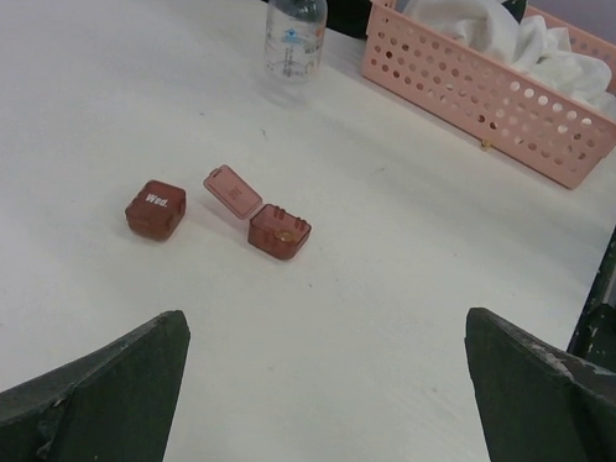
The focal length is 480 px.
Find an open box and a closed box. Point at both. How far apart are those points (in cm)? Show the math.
Open box: at (280, 231), depth: about 33.2 cm
Closed box: at (155, 209), depth: about 31.8 cm
Difference across the image: about 8.2 cm
Depth difference = 33.2 - 31.8 = 1.4 cm
Total distance = sqrt(difference across the image^2 + depth difference^2) = sqrt(8.2^2 + 1.4^2) = 8.3 cm
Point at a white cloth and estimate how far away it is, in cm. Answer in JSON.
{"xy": [486, 24], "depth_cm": 46.5}
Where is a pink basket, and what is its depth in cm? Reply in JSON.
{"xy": [511, 98], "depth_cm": 46.8}
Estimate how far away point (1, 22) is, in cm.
45.7
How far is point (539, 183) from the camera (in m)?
0.49
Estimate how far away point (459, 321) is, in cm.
34.4
